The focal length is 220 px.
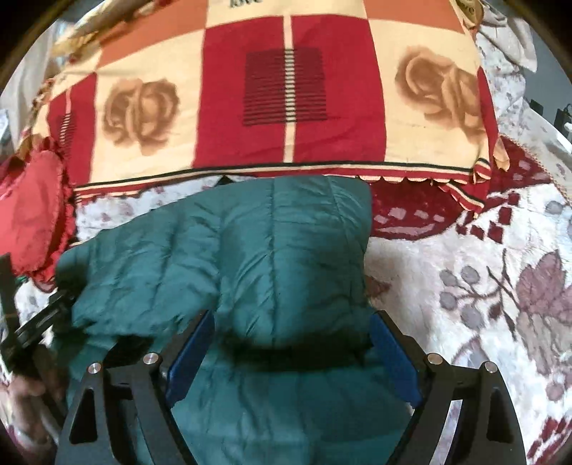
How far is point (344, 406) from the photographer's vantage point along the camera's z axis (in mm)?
107

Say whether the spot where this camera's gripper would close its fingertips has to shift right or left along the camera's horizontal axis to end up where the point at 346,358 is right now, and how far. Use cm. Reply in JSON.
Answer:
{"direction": "right", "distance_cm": 3.6}

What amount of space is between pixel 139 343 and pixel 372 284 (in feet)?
0.710

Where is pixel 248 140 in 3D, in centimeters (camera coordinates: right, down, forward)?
(-5.7, -16.2, 28.3)

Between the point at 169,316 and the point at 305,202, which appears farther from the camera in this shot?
the point at 305,202

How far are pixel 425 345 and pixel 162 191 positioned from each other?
1.375 feet

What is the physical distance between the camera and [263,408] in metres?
0.113

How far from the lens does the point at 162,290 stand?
0.162 m

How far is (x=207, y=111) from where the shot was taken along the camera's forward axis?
0.270 metres

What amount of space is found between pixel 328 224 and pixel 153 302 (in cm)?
15.8

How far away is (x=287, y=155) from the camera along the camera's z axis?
11.42 inches

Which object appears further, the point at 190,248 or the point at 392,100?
the point at 392,100

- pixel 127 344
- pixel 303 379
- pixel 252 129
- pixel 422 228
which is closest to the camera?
pixel 303 379

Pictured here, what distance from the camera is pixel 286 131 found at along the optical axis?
27.7 cm

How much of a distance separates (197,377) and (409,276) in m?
0.202

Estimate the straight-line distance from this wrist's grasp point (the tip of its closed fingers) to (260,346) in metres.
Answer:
0.032

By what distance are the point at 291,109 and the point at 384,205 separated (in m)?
0.189

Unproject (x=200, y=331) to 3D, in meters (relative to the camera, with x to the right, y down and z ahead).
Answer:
(-0.041, 0.036, 0.093)

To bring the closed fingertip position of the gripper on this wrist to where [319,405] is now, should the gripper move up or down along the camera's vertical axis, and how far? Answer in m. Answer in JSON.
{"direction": "down", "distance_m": 0.055}

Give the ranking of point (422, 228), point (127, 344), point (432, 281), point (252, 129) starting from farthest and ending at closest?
point (252, 129) > point (422, 228) > point (432, 281) > point (127, 344)

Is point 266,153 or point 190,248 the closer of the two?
point 190,248

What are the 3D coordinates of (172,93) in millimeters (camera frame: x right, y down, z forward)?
(-193, -267, 256)

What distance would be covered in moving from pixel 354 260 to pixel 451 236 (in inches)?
6.61

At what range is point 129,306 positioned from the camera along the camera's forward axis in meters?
0.156

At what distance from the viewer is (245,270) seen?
152mm

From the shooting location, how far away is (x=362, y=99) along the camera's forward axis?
0.248 m

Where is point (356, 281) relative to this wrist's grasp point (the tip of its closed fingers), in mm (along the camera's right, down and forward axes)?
(48, -16, 23)
